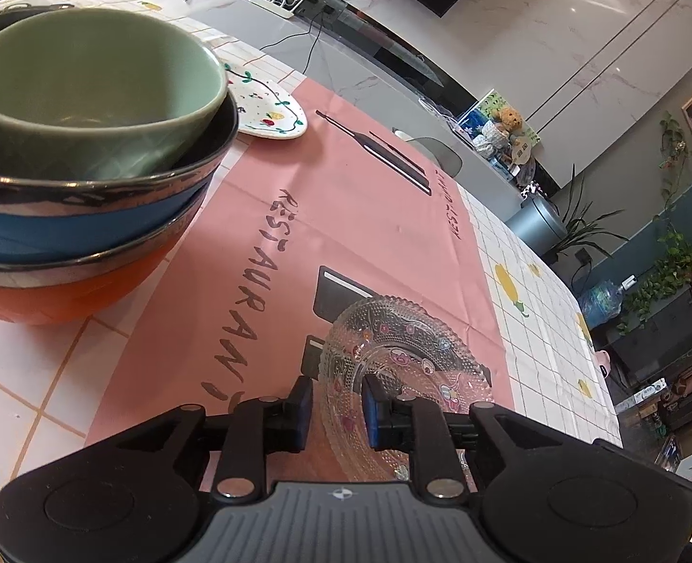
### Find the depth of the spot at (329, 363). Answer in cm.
18.0

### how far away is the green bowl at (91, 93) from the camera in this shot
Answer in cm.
10.6

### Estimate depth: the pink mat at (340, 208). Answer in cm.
28.3

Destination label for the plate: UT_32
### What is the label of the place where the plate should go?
UT_32

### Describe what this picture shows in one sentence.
A black gripper is over a table with a pink mat, where a clear patterned plate lies near a stack of colorful bowls and a white plate with a floral pattern.

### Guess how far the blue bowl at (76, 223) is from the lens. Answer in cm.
6.0

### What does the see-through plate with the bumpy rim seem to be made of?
Clear glass or plastic

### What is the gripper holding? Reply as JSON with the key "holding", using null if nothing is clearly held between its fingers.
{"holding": null}

